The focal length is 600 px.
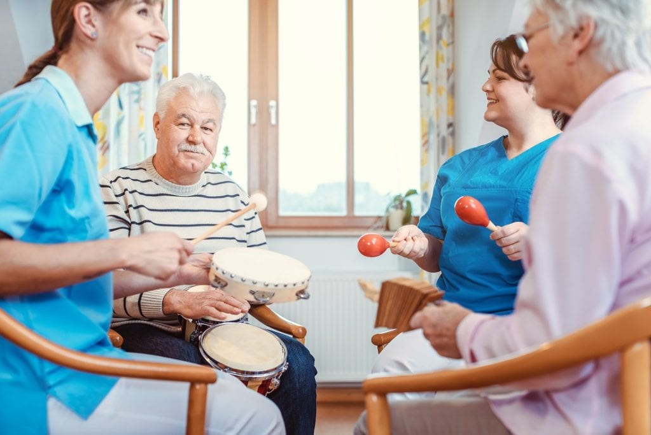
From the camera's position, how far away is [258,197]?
1778 mm

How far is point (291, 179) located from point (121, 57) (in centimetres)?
276

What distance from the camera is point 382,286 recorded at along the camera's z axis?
1144 millimetres

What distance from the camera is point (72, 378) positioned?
1125 millimetres

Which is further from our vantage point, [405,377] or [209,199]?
[209,199]

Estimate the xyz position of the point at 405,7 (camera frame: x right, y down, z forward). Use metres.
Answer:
(0.55, -1.44, 4.12)

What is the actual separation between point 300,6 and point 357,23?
405 mm

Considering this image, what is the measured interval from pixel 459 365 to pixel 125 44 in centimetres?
113

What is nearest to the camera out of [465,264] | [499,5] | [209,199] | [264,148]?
[465,264]

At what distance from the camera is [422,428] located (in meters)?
1.12

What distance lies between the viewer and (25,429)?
1081 millimetres

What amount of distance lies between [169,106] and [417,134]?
234 centimetres

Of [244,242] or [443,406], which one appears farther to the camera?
[244,242]

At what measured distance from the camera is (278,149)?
13.1 feet

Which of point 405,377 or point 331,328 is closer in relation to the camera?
point 405,377

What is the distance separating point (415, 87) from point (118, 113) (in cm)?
195

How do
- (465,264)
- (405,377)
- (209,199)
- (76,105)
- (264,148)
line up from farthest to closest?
(264,148) → (209,199) → (465,264) → (76,105) → (405,377)

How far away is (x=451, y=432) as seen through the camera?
1.11 m

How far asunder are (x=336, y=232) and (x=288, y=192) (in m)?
0.47

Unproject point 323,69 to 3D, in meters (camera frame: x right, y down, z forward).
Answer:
(-0.01, -1.01, 4.09)

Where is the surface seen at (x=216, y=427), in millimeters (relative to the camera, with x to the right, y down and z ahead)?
(-219, 419, 1203)

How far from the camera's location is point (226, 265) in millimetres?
1428

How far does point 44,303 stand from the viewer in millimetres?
1141
